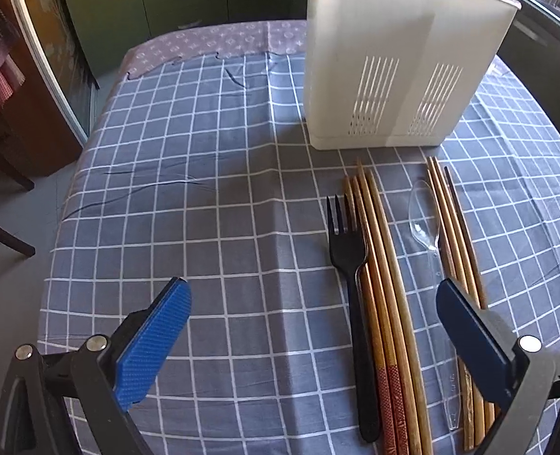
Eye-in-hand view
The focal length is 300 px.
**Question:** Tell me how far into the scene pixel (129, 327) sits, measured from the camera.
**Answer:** 8.0 cm

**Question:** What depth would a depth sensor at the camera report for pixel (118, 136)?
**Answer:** 26.3 cm

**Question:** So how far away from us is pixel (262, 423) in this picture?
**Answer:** 15.5 cm

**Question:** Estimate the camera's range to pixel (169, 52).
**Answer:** 33.4 cm

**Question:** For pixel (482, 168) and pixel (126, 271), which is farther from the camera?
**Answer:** Pixel (482, 168)

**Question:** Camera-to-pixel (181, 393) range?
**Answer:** 16.3 cm

